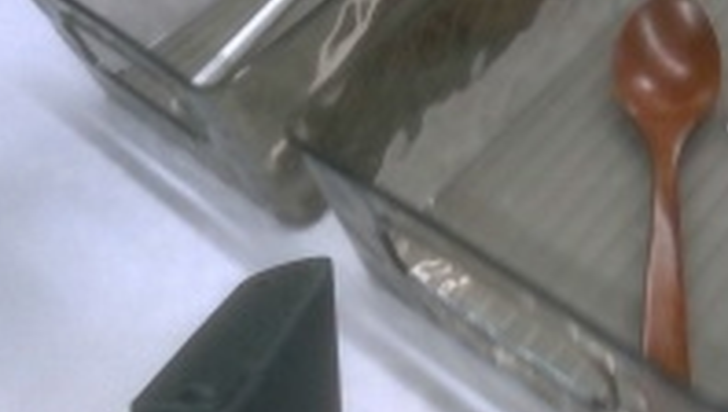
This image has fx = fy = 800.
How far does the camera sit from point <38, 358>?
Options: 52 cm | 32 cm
32 cm

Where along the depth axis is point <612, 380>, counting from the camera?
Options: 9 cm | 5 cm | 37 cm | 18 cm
18 cm

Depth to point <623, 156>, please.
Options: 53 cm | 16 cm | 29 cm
29 cm

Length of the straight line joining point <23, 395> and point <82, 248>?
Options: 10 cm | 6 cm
6 cm

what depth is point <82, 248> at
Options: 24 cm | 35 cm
35 cm

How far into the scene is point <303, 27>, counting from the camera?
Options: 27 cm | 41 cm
27 cm

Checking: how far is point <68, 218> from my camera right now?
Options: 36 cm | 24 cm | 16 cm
36 cm

